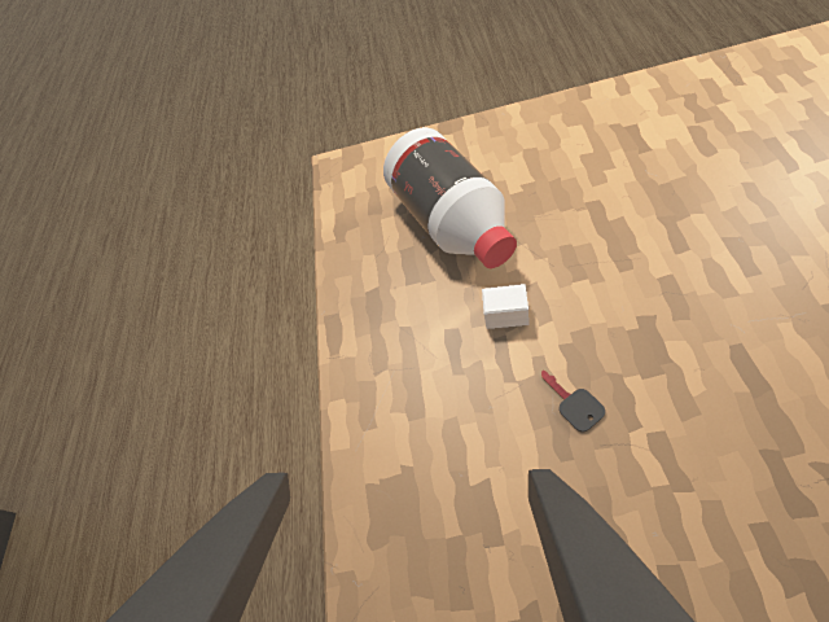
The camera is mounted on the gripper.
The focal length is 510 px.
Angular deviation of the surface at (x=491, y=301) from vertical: 89 degrees
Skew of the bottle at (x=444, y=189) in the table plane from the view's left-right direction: 60 degrees
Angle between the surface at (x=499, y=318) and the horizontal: 88 degrees
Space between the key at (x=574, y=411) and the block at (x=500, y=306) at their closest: 3.8 centimeters
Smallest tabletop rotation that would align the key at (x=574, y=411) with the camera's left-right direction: 54 degrees
